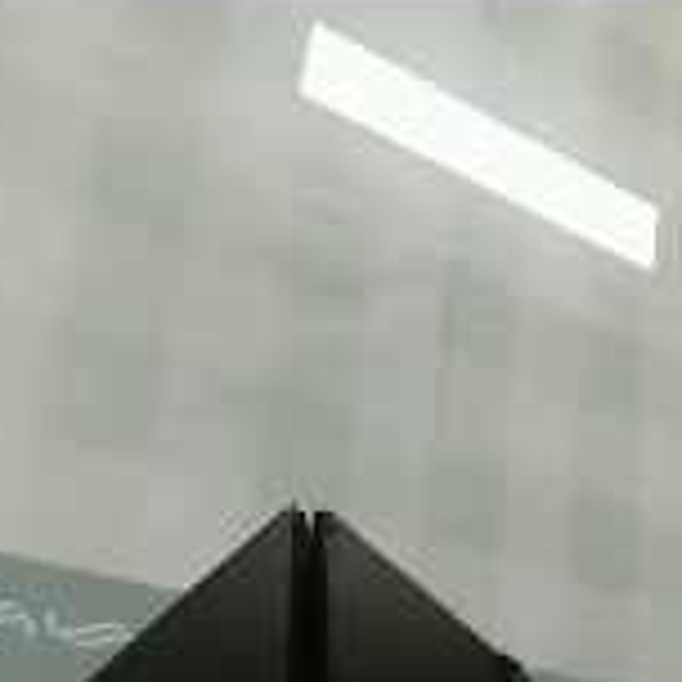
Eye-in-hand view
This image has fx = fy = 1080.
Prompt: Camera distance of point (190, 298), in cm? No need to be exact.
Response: 38 cm

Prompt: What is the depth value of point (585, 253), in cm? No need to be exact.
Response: 50 cm

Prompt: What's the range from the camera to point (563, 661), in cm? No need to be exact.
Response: 44 cm

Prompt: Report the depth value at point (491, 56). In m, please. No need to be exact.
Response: 0.50 m

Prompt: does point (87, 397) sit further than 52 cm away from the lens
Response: No

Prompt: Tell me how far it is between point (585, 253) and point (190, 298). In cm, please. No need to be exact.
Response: 21 cm

